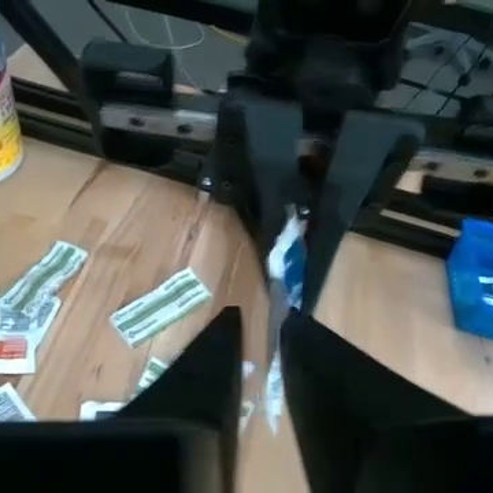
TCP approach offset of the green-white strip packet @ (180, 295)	25.5 cm
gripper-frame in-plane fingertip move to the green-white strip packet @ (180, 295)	4.7 cm left, 12.2 cm down
